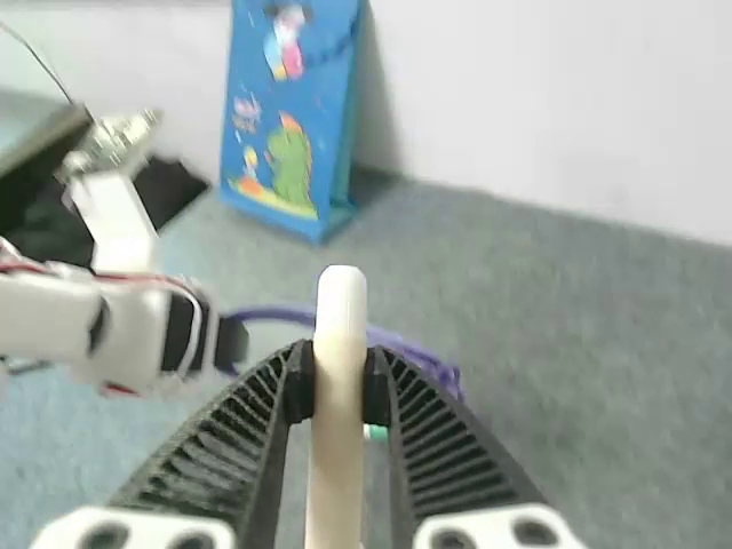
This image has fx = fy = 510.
Please tell me the depth of the white pen at (341, 309) as seen from the camera. Answer in cm. Leave out the unit.
12.9
Find the real distance, not the image one, between the blue printed bag at (296, 116) and the white pen at (341, 309). Answer in cm. Leave out the unit.
53.7
camera to the blue printed bag at (296, 116) distance pls
Answer in cm. Leave out the unit.
61.9
What's the depth of point (483, 260) in this frame (cm)? Leave out the unit.
58.2
Camera-wise, point (52, 93) or point (263, 511), which is closer?
point (263, 511)
Is point (646, 95) or is point (400, 257) the farther one from the camera?
point (400, 257)
What distance separates point (495, 154) from the camera (cm)? Leave out the unit.
56.0
Work out how far point (174, 180) is from the camera's viewpoint. Answer in cm. Leave out the unit.
97.4
